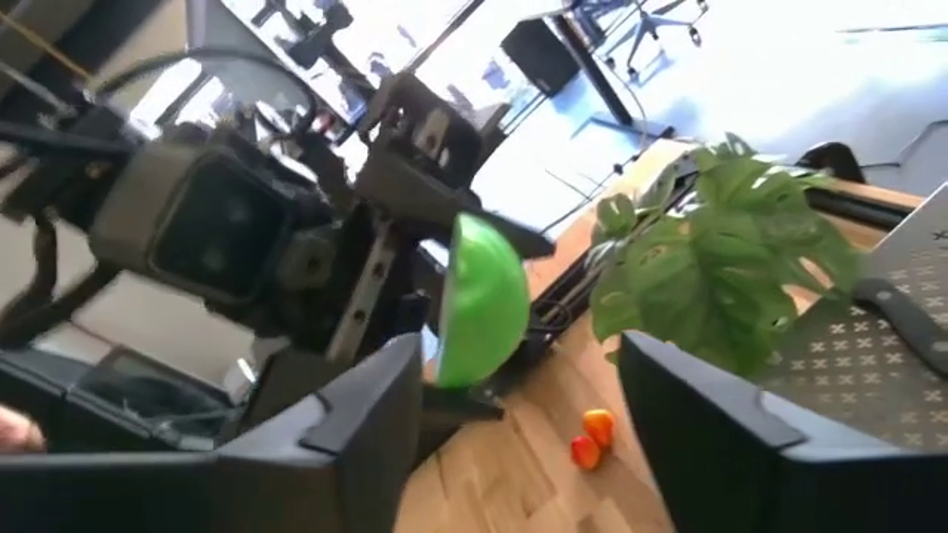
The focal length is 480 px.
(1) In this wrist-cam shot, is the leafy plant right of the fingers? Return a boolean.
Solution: True
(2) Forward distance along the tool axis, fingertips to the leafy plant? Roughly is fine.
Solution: 18cm.
